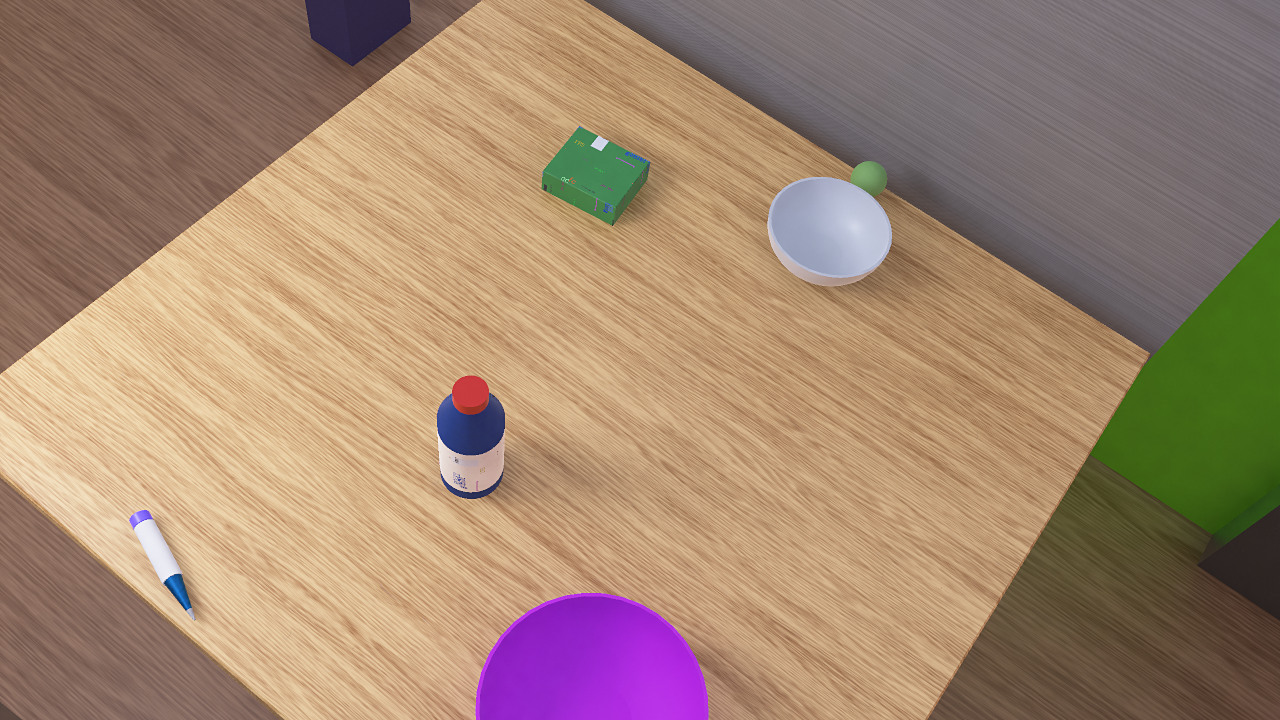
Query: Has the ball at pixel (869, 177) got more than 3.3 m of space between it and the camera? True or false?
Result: false
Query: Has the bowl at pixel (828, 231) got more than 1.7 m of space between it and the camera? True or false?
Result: false
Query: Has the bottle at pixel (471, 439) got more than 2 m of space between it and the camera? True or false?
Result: false
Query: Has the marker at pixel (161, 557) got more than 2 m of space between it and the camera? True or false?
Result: false
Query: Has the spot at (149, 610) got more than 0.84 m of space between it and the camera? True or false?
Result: true
